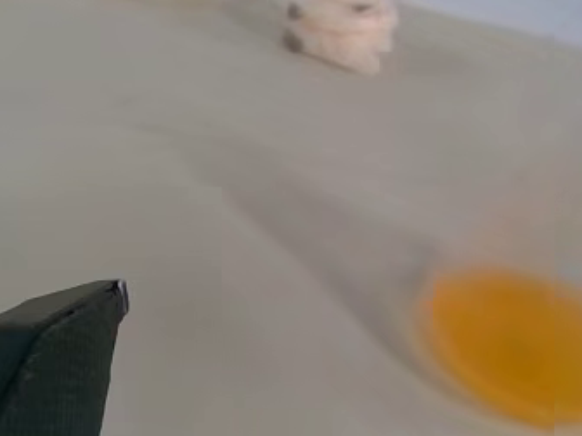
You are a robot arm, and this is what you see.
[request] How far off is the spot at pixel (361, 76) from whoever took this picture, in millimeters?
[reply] about 564 mm
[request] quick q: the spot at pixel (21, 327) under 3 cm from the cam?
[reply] no
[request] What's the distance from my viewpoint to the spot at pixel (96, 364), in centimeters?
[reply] about 9 cm
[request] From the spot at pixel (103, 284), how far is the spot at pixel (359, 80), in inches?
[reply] about 19 in
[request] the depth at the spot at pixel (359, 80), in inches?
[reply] about 22 in
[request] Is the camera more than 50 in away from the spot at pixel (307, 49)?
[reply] no
